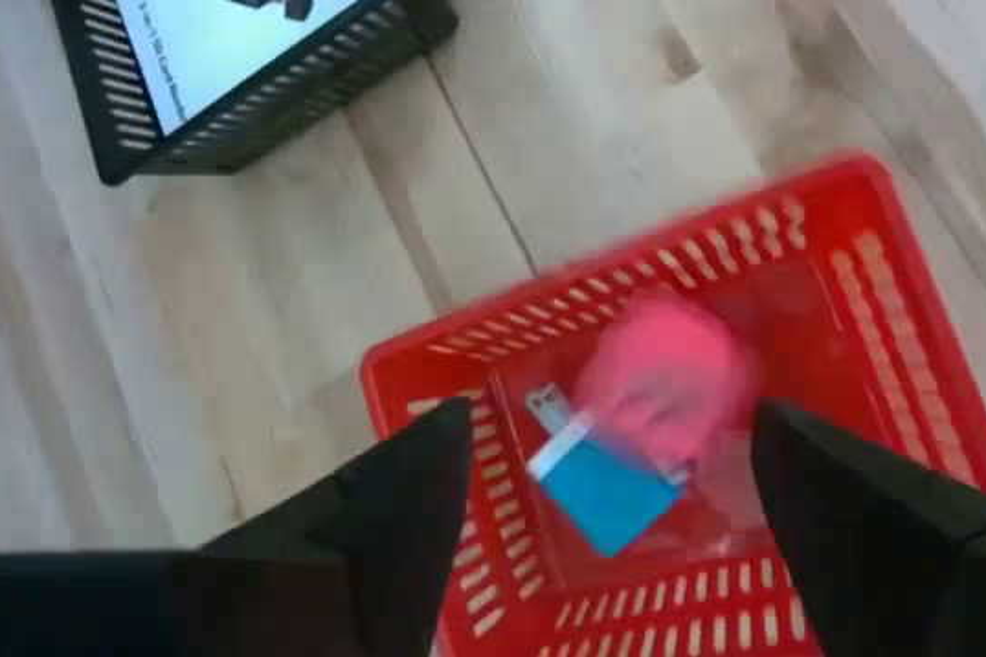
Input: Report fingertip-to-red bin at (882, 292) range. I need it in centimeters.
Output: approximately 8.7 centimetres
